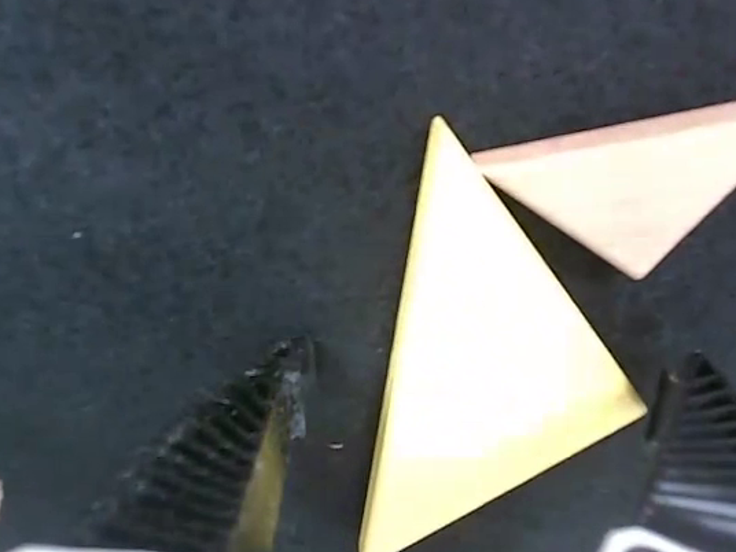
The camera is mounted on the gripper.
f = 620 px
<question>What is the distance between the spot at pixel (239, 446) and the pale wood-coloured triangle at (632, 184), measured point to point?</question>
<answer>7.2 cm</answer>
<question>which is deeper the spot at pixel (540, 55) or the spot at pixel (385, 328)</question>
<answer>The spot at pixel (385, 328)</answer>
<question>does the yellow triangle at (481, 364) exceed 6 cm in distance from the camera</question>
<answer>Yep</answer>
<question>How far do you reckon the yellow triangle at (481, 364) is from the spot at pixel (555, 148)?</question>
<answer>4.0 cm</answer>
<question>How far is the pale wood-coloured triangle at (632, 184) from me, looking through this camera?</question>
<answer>9.7 cm</answer>
